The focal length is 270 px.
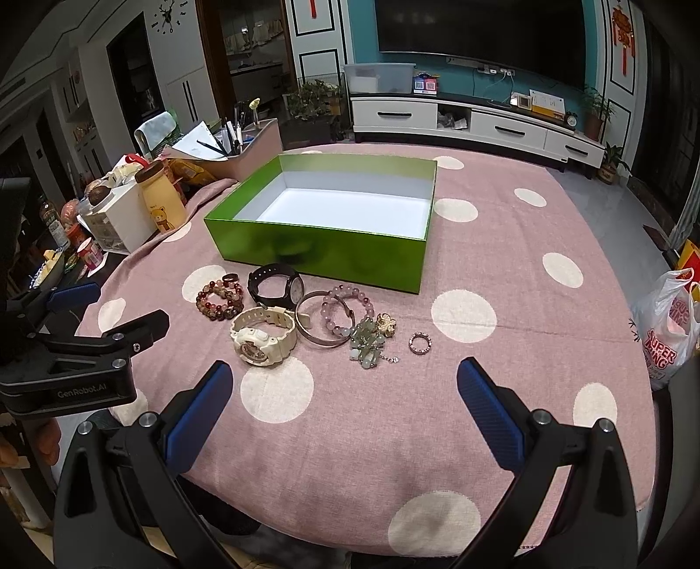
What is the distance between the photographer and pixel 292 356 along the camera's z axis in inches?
9.81

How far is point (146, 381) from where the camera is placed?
0.233 metres

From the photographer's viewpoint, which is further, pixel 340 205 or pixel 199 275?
pixel 340 205

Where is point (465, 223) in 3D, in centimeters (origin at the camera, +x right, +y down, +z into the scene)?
(17.5, -8.9, 36.2)

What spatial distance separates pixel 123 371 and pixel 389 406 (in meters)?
0.194

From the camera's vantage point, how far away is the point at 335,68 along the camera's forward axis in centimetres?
160.7

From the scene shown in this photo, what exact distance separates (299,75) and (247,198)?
2057 millimetres

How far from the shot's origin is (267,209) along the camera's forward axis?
0.433 metres

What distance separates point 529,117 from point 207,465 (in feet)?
7.147

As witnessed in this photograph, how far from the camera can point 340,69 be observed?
1.610m

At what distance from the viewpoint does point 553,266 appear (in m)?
0.290

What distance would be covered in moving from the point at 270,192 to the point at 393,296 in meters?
0.291

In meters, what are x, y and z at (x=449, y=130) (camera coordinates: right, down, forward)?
(0.712, -1.065, 1.556)

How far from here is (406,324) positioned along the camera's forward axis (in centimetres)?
26.2

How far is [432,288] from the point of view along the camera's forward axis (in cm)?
28.9

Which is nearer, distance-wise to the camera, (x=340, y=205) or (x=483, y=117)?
(x=340, y=205)

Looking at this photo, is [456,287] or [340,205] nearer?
[456,287]

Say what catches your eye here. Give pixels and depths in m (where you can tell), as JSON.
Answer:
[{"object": "pink bead bracelet", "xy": [346, 309]}, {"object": "metal bangle", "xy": [317, 337]}, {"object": "black watch", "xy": [276, 285], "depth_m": 0.316}, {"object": "brown bead bracelet", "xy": [219, 299]}, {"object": "plastic bag", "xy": [670, 324]}, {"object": "cream watch", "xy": [261, 335], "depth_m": 0.223}]
